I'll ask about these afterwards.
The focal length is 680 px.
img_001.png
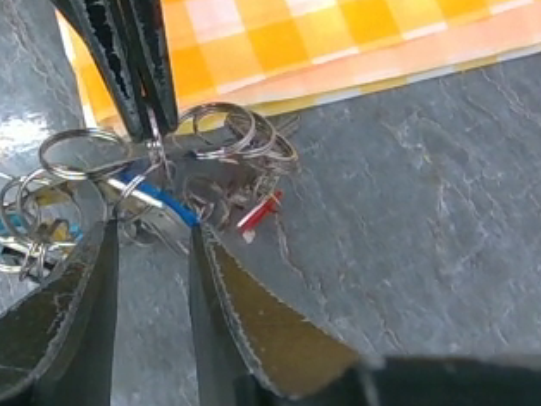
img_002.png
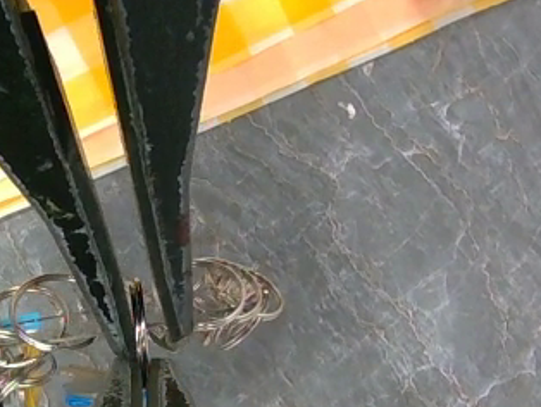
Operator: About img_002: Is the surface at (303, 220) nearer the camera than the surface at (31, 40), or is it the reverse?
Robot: The surface at (31, 40)
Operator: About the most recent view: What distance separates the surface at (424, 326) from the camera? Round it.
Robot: 0.37 m
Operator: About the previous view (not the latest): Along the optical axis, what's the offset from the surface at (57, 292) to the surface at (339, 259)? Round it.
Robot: 0.24 m
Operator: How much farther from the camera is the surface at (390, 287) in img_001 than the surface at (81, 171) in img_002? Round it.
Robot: 0.24 m
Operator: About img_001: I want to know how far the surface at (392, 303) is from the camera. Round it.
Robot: 0.34 m
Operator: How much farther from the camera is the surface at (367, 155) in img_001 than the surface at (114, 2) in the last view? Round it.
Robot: 0.27 m
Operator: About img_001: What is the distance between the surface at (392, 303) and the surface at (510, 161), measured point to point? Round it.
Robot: 0.10 m
